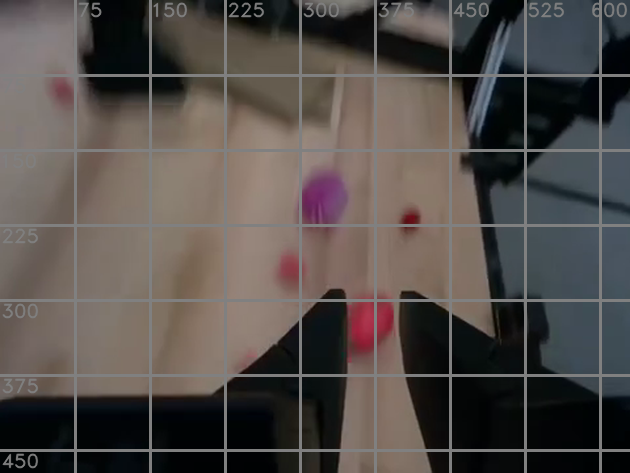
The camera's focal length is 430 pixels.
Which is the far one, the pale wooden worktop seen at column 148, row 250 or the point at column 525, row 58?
I think the point at column 525, row 58.
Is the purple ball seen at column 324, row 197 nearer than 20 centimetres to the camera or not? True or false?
False.
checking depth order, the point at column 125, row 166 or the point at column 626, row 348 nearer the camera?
That would be the point at column 125, row 166.
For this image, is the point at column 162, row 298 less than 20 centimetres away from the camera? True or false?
False.
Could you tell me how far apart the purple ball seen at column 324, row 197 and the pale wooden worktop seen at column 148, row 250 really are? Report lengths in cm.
I get 18.3 centimetres.
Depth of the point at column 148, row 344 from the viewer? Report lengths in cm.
Depth: 37.5 centimetres.
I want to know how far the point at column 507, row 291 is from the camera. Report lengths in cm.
Depth: 49.5 centimetres.
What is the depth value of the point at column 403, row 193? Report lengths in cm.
It's 53.8 centimetres away.
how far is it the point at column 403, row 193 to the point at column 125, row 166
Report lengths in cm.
32.6 centimetres
